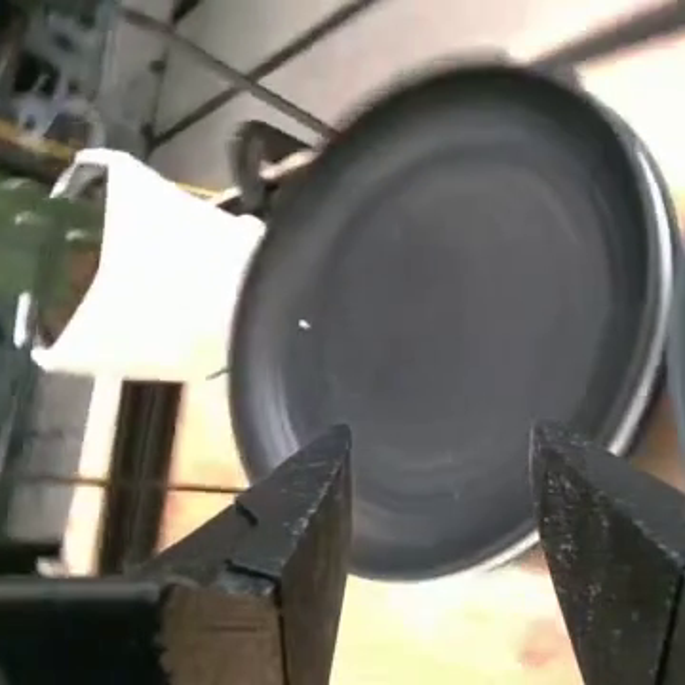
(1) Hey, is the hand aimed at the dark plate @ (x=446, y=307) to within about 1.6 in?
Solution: Yes.
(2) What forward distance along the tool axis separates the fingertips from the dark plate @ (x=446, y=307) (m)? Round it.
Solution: 0.14 m.
